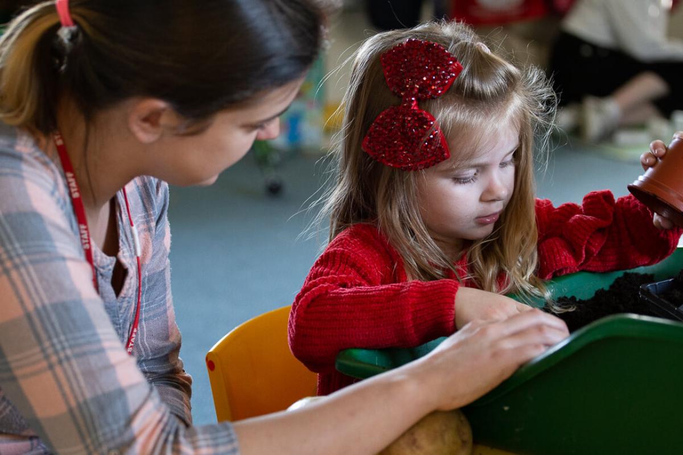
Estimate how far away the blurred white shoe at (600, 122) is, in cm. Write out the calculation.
Opposite edges: (596, 97), (596, 142)
Physical span across the line of sight ~ 19.8 cm
Span in pixels = 142 - 97 = 45 px
Focal length ~ 800 px
Depth = focal length * physical span / span in pixels = 800 * 19.8 / 45 = 352.0 cm
